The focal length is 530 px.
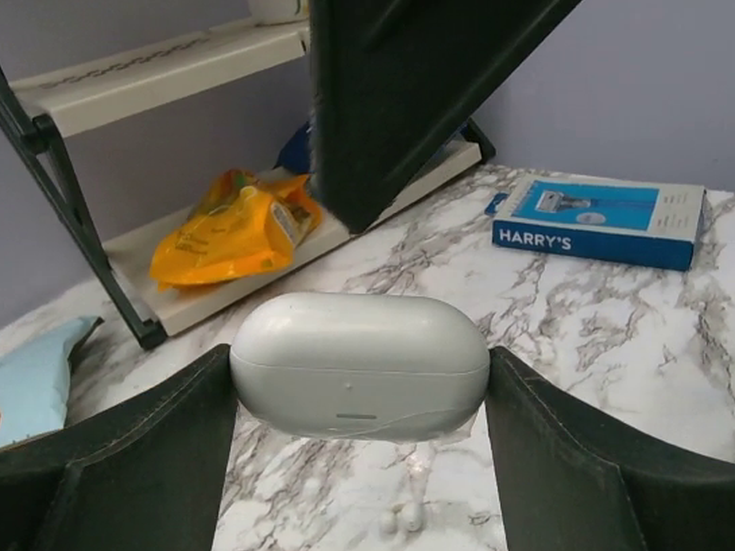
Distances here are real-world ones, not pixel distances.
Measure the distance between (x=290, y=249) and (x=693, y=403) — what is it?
0.369 meters

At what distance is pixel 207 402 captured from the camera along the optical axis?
120 mm

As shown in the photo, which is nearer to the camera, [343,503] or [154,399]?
[154,399]

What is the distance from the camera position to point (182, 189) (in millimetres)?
748

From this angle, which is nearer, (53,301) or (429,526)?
(429,526)

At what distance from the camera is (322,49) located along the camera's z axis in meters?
0.103

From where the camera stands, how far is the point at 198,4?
2.355 ft

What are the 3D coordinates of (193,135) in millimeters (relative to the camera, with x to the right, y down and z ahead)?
(-240, -193, 742)

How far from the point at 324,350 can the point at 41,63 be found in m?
0.644

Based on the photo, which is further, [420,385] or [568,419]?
[420,385]

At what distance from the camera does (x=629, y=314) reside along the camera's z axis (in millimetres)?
444

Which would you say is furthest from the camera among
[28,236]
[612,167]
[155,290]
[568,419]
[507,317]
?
[612,167]

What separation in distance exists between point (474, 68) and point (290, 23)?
596 mm

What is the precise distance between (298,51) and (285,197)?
0.511 feet

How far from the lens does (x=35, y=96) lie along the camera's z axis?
49.5 centimetres

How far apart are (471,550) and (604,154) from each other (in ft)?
1.831

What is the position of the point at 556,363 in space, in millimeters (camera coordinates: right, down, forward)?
(151, 70, 414)

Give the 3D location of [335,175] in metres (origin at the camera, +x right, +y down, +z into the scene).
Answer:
(-0.007, -0.021, 0.110)

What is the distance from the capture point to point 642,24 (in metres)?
0.590

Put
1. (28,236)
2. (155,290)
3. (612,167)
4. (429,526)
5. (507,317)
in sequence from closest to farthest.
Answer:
(429,526) < (507,317) < (155,290) < (28,236) < (612,167)

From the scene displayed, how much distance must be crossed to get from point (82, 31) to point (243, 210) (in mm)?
314

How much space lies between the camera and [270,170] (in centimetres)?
83.4

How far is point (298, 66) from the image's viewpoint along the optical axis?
2.790ft
